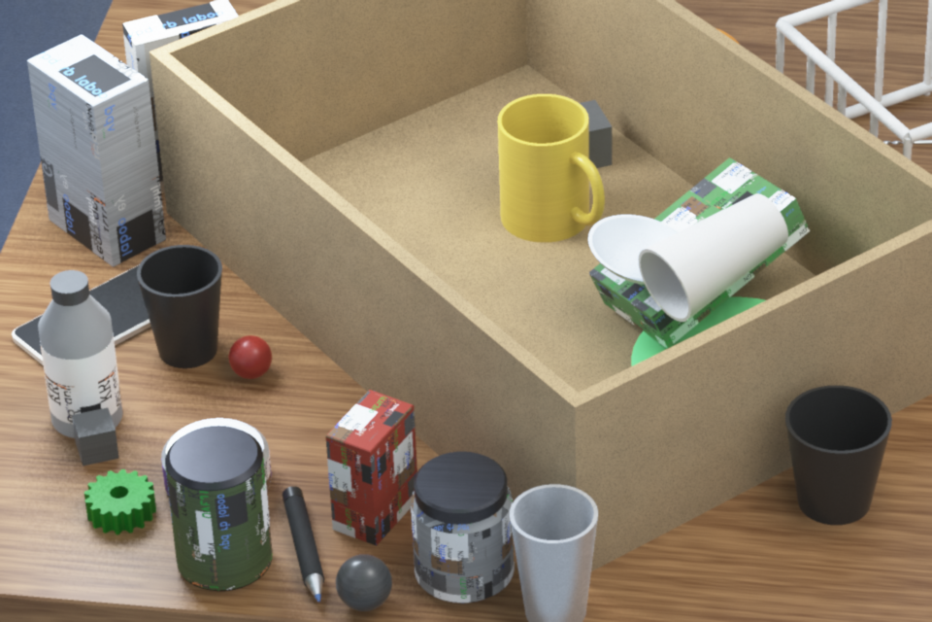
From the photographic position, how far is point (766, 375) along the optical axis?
8.164 ft

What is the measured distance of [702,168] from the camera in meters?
2.84

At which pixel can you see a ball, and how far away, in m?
[363, 582], 2.425 m

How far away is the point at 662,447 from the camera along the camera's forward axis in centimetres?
245.5

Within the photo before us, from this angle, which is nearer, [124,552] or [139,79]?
[124,552]

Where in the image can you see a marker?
(304,540)

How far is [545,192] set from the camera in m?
2.77

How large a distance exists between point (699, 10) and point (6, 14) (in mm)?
1552

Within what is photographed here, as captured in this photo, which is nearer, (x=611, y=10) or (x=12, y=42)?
(x=611, y=10)

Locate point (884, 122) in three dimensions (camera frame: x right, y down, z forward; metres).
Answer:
(0.351, -0.157, 2.715)

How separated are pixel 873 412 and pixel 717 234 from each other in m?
0.20

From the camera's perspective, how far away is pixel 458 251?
2801 millimetres

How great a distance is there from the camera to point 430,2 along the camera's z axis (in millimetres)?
2912

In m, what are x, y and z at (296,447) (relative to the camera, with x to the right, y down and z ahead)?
(-0.136, 0.110, 2.606)

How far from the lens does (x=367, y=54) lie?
2898 millimetres

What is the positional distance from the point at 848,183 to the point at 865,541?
0.33 meters

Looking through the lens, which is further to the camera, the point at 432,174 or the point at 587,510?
the point at 432,174

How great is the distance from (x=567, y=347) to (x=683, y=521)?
0.23 meters

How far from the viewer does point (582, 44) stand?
2.93 metres
